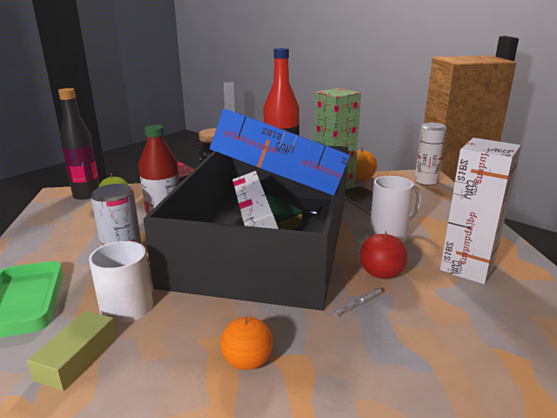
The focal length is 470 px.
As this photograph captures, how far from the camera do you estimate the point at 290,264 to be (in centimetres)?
63.9

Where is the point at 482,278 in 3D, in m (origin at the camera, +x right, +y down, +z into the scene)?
(0.309, 0.105, 0.716)

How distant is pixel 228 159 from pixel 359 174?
0.30m

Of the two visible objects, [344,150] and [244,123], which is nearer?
[244,123]

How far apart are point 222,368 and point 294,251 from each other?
0.576 ft

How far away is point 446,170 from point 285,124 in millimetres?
1161

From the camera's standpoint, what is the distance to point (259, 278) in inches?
25.96

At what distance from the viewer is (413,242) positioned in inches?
32.89

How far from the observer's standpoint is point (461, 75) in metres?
1.75

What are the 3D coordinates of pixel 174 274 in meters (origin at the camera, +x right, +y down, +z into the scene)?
(-0.154, 0.097, 0.688)

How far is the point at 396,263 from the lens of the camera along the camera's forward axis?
0.70 meters

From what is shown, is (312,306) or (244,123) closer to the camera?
(312,306)

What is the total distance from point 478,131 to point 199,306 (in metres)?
1.55

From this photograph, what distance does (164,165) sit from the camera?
0.78 metres

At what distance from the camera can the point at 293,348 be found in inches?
23.29

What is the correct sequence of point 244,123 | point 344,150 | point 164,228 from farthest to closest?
point 344,150 → point 244,123 → point 164,228

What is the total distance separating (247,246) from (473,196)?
0.33 metres

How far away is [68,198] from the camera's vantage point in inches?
39.96

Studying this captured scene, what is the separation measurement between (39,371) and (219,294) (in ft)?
0.83

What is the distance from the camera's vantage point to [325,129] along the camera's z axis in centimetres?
99.5

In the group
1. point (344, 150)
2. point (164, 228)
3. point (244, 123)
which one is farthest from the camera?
point (344, 150)

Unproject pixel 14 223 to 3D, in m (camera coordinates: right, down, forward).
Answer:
(-0.520, 0.028, 0.910)

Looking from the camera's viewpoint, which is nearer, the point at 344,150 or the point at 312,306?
the point at 312,306
